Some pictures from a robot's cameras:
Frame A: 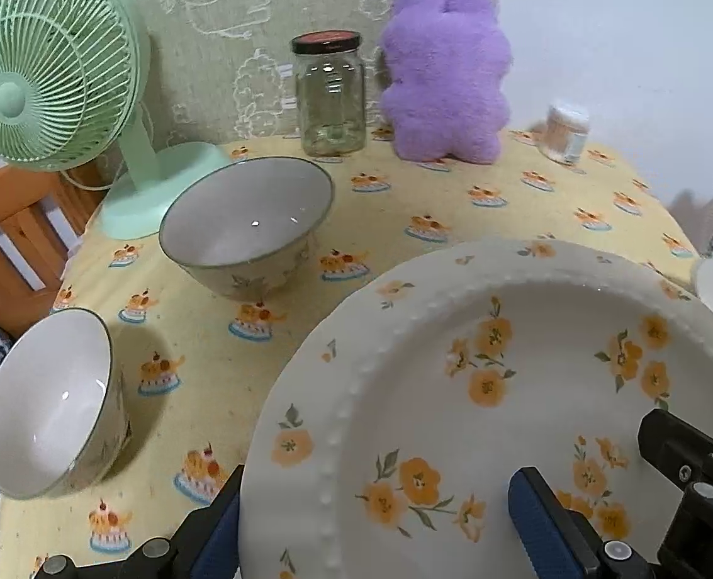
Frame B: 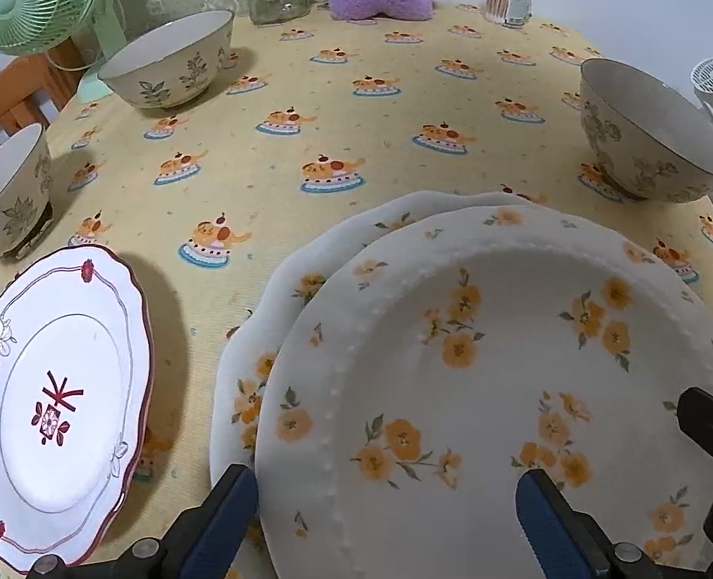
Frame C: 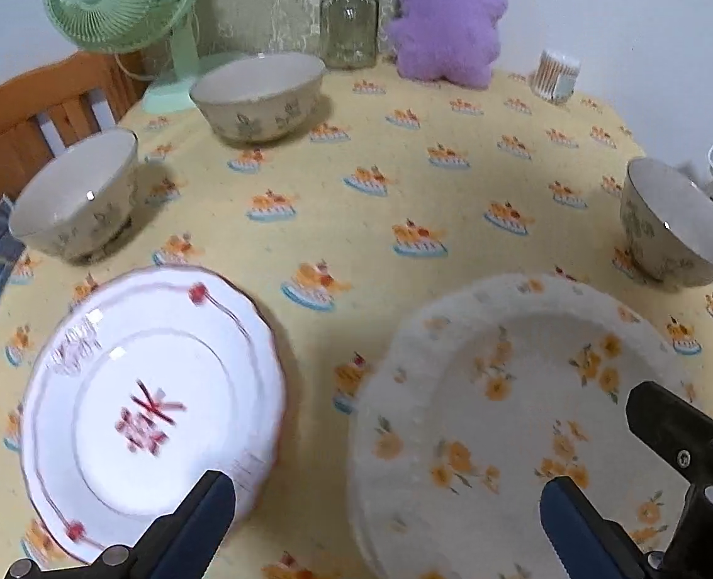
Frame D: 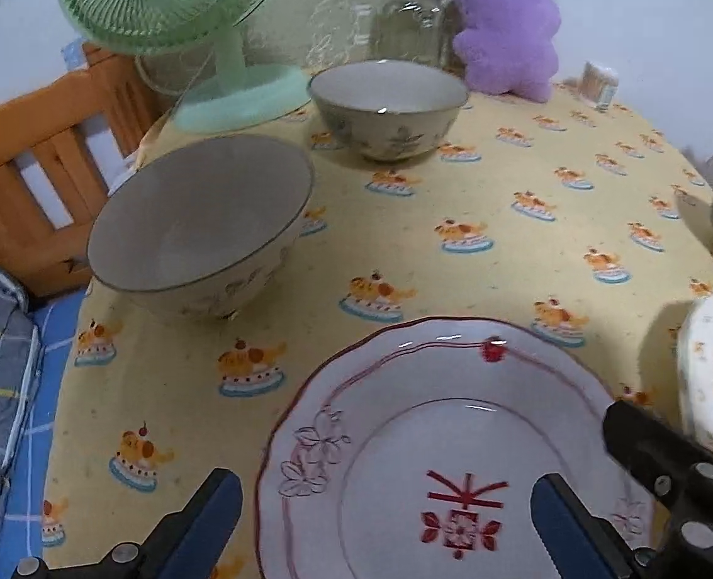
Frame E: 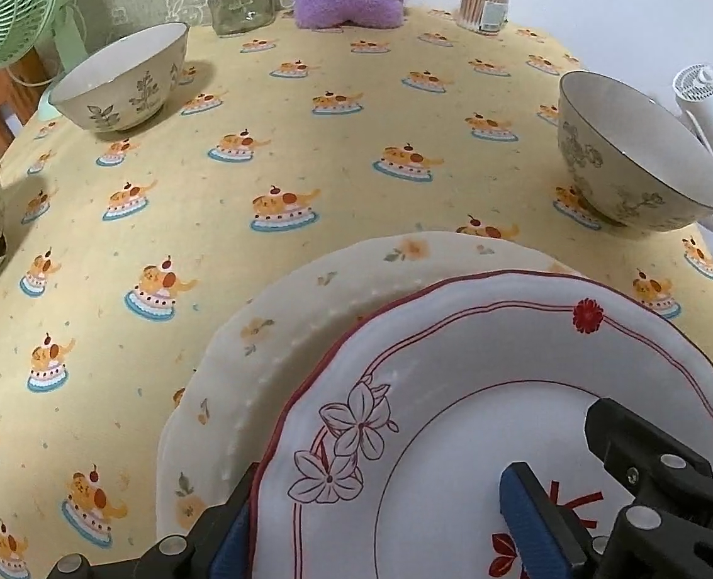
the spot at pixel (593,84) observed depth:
0.201m.
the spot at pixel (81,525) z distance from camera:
0.125m.
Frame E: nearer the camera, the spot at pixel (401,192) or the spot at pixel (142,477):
The spot at pixel (142,477).
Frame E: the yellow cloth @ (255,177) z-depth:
0.230m.
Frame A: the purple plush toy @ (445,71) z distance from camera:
0.342m.
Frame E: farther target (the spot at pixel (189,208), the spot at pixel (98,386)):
The spot at pixel (189,208).
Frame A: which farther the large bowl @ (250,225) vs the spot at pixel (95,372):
The large bowl @ (250,225).
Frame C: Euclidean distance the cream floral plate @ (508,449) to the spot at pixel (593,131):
0.440m.
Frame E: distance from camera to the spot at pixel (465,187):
0.224m.
